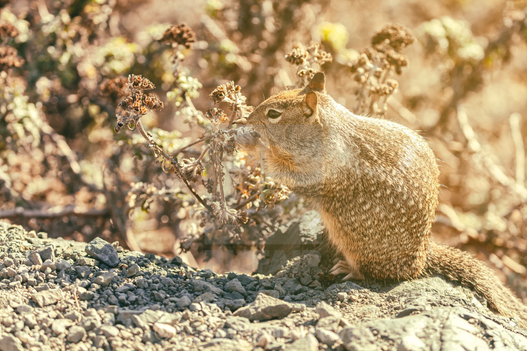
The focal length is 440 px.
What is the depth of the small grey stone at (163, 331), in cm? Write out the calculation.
Endpoints: (153, 328), (176, 332)
Physical size ≈ 15.2 cm
Size in the image = √((176 − 153)² + (332 − 328)²) = 23 px
Depth = focal length × physical size / size in the image = 440 × 15.2 / 23 = 290.8 cm
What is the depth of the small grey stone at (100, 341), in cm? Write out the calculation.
Endpoints: (93, 343), (108, 343)
Physical size ≈ 9.1 cm
Size in the image = 108 − 93 = 15 px
Depth = focal length × physical size / size in the image = 440 × 9.1 / 15 = 266.9 cm
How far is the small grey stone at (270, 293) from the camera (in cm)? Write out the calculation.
Endpoints: (258, 290), (279, 297)
Physical size ≈ 17.1 cm
Size in the image = √((279 − 258)² + (297 − 290)²) = 22 px
Depth = focal length × physical size / size in the image = 440 × 17.1 / 22 = 342.0 cm
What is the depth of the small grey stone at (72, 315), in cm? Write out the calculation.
Endpoints: (64, 314), (80, 320)
Physical size ≈ 11.1 cm
Size in the image = √((80 − 64)² + (320 − 314)²) = 17 px
Depth = focal length × physical size / size in the image = 440 × 11.1 / 17 = 287.3 cm
